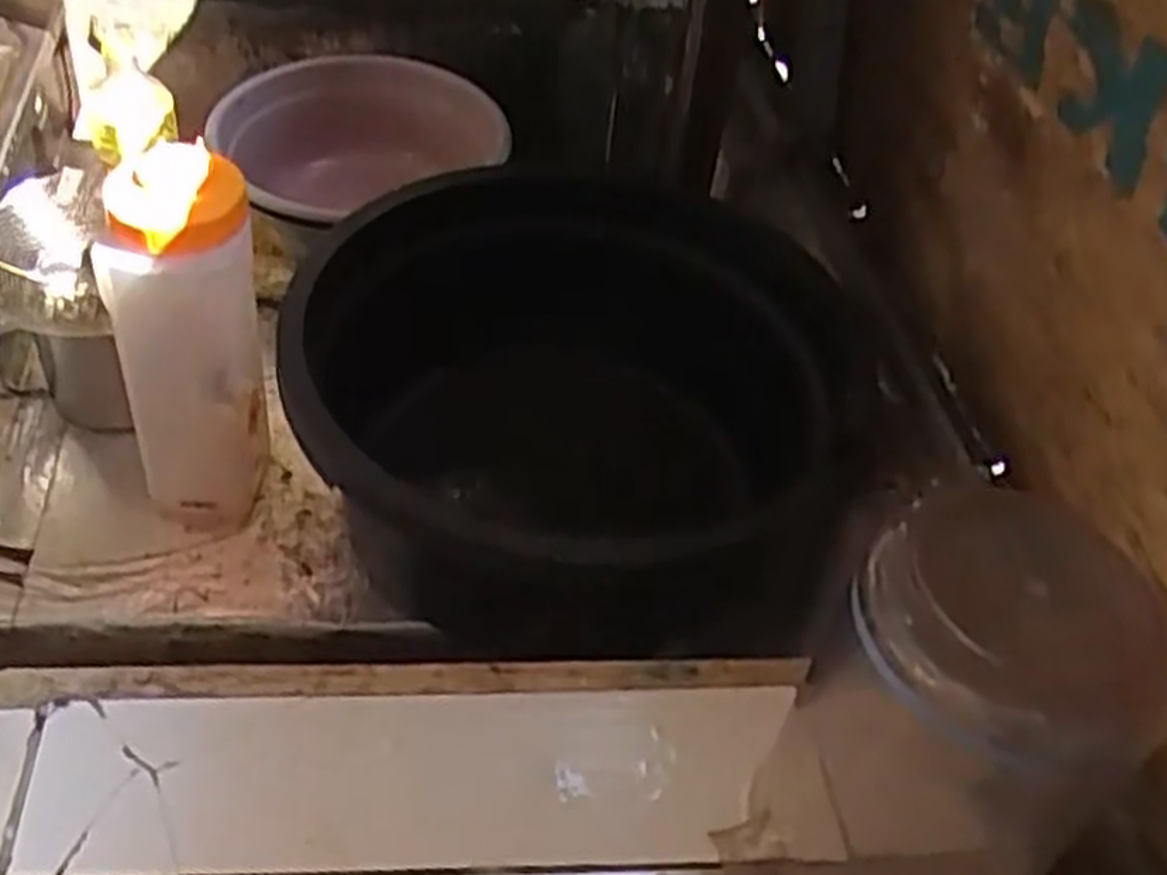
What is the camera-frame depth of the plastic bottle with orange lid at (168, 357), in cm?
83.2
